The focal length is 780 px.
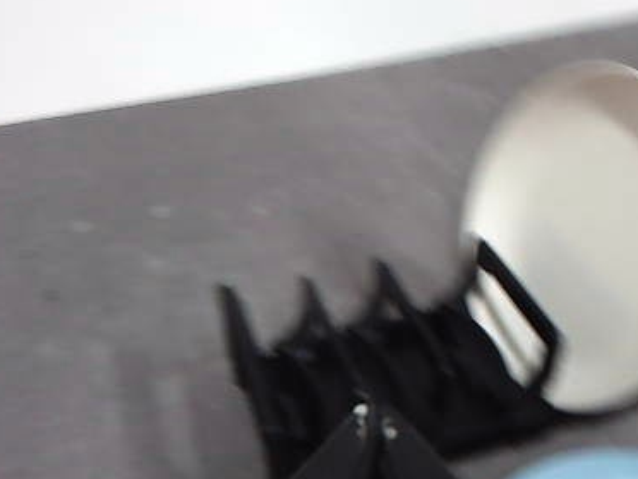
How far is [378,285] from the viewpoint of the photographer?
1.626 ft

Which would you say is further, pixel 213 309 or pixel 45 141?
pixel 45 141

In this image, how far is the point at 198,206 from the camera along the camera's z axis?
0.675 metres

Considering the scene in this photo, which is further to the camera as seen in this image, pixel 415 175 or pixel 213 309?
pixel 415 175

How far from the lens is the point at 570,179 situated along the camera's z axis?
489mm

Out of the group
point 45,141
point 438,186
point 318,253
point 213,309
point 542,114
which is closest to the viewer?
point 542,114

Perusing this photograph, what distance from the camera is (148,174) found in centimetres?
71.5

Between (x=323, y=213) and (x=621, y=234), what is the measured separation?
27.7 centimetres

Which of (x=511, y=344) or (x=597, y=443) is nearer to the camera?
(x=597, y=443)

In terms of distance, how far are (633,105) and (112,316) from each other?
1.240 feet

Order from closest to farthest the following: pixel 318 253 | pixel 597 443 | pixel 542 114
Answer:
pixel 597 443 < pixel 542 114 < pixel 318 253

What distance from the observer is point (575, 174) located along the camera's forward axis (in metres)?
0.486

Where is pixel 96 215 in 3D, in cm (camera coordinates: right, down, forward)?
(-18.5, -2.0, 67.0)

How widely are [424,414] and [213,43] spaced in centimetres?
50.4

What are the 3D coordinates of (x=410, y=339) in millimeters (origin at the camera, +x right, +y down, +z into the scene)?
(60, 65, 503)

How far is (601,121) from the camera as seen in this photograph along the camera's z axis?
0.470m

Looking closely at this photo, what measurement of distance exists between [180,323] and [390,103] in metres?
0.357

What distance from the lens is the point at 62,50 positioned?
0.777 m

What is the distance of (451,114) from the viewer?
2.575ft

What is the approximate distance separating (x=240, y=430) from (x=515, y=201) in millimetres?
233

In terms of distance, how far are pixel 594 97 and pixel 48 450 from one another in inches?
15.50

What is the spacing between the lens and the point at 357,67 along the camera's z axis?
871mm

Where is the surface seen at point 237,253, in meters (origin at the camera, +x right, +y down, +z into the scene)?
(-0.064, 0.011, 0.625)
